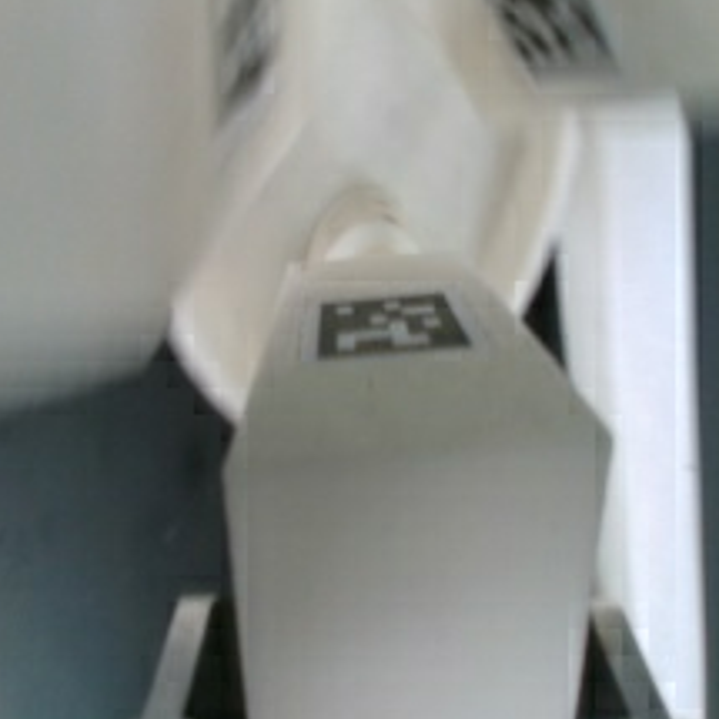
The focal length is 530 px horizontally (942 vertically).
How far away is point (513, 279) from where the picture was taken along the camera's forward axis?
15.2 cm

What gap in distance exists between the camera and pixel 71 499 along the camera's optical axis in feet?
0.524

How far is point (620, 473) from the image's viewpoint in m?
0.145

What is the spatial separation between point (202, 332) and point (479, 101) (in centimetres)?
8.4

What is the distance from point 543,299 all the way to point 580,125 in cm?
3.3

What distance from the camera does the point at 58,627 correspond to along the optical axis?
168 mm

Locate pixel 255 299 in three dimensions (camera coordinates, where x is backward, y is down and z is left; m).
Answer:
(-0.149, -0.010, 0.029)

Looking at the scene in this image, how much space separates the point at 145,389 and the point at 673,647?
0.161 m

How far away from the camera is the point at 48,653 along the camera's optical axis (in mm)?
169

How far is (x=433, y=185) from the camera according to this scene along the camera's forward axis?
146 mm

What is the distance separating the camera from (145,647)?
172 mm

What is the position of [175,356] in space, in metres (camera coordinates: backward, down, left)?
(-0.154, -0.001, 0.054)

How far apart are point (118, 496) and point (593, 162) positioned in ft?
0.470

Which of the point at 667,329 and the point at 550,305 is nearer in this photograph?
the point at 667,329

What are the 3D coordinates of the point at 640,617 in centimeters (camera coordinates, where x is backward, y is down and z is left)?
(-15.3, 4.2, -8.1)

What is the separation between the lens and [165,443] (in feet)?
0.522

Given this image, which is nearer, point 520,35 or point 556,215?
point 520,35

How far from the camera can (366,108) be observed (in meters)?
0.140

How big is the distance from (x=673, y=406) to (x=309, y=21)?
11.1 centimetres

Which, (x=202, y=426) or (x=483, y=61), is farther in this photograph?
(x=202, y=426)

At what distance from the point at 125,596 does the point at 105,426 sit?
1.31 inches
